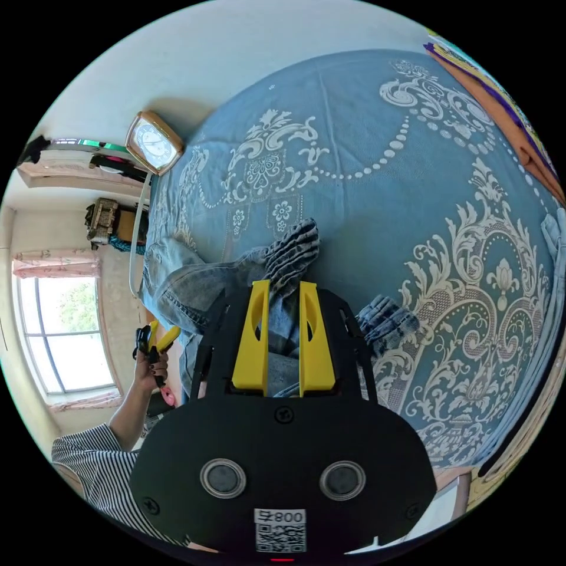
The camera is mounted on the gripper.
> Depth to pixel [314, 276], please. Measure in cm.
24.7 cm
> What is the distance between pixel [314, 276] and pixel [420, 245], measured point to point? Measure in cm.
15.5 cm
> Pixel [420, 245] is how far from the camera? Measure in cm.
16.3 cm
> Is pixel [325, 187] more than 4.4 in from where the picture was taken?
yes
